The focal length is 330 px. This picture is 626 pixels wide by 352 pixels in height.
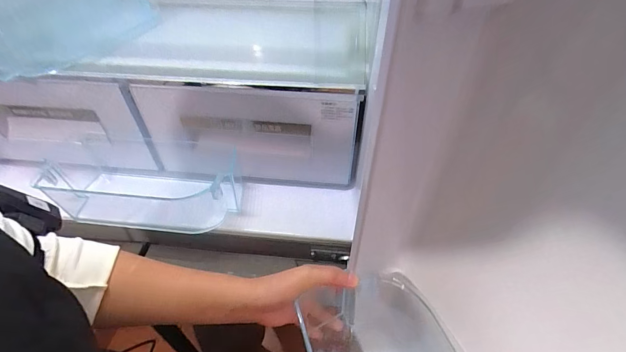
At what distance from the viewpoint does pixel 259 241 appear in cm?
56.8

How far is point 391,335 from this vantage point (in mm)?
400

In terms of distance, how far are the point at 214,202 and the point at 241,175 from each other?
7.1 cm

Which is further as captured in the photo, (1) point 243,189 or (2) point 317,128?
(1) point 243,189

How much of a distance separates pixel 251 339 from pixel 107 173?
2.653 ft

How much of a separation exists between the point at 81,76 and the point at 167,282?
0.373 m

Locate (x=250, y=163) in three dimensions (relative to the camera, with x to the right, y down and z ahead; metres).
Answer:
(-0.112, -0.022, 0.588)

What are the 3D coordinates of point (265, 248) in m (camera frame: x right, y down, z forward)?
(-0.082, 0.126, 0.576)

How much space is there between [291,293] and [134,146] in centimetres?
43.7

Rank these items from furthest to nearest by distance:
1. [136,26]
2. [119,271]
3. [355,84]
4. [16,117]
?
[136,26], [16,117], [355,84], [119,271]

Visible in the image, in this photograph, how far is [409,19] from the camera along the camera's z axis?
0.526 ft

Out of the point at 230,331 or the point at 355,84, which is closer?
the point at 355,84

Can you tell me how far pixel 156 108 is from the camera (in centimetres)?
52.5

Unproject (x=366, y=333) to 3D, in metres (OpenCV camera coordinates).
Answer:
(0.066, 0.195, 0.409)

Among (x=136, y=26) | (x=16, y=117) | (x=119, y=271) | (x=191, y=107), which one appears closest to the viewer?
(x=119, y=271)

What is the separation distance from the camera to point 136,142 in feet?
1.921

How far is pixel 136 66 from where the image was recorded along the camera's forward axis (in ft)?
1.689

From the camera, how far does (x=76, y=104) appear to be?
0.541 meters

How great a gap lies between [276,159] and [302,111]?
12.2cm

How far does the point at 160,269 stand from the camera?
1.112ft

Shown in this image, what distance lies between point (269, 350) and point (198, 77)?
100.5cm

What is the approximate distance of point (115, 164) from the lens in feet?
2.069

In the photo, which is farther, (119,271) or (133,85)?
(133,85)
